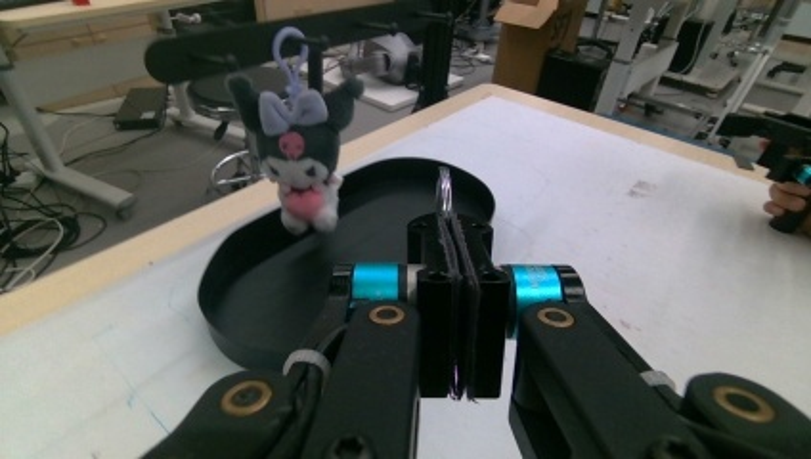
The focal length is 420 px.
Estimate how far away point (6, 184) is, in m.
1.480
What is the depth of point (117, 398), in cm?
26.2
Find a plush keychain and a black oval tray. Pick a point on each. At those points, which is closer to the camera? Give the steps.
Plush keychain: pixel (293, 125), depth ≈ 29.5 cm
Black oval tray: pixel (268, 270), depth ≈ 35.7 cm
Compare the depths: 29.5 < 35.7
Closer: plush keychain
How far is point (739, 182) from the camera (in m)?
0.541
